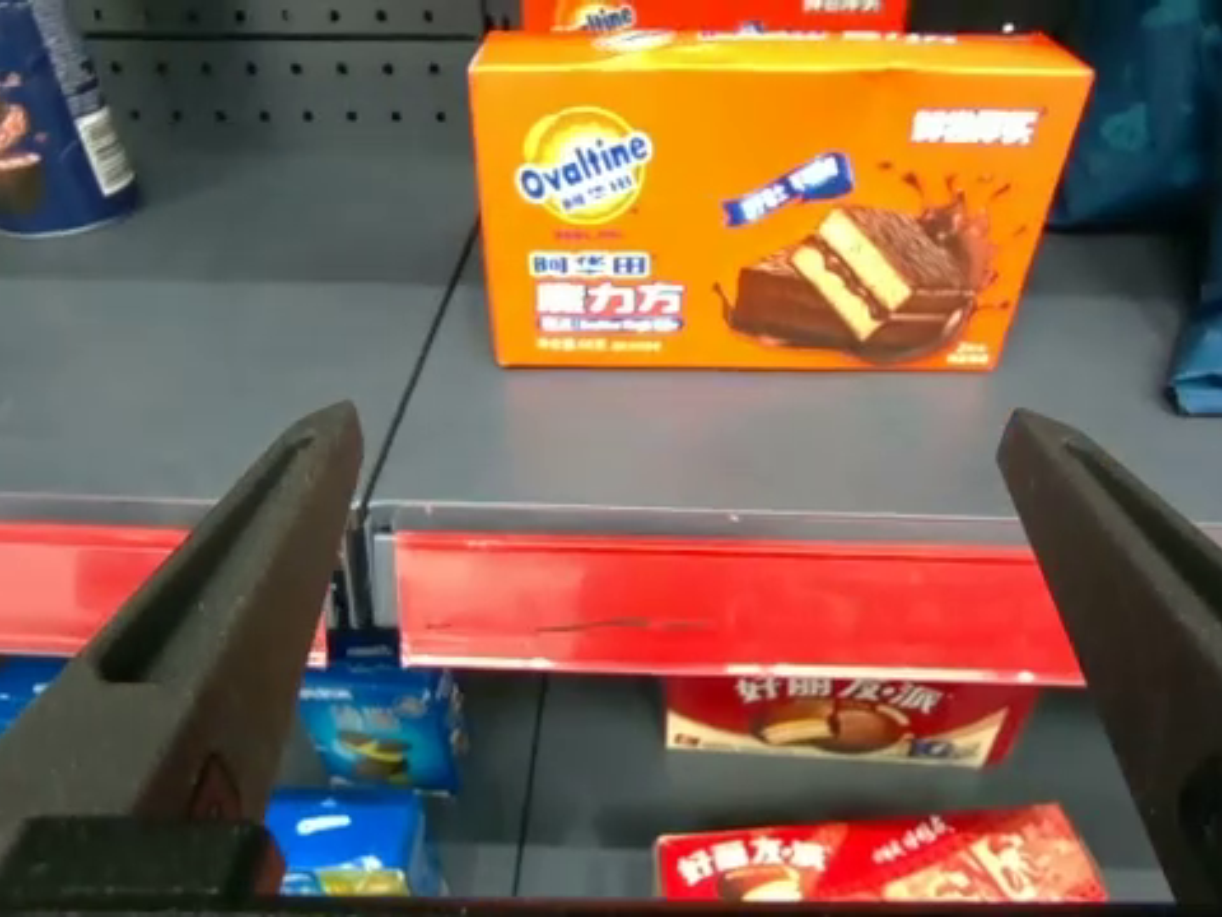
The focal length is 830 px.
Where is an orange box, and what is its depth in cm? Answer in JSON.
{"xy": [765, 194], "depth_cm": 24.6}
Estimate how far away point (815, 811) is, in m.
0.49
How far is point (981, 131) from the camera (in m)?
0.23
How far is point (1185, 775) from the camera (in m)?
0.08
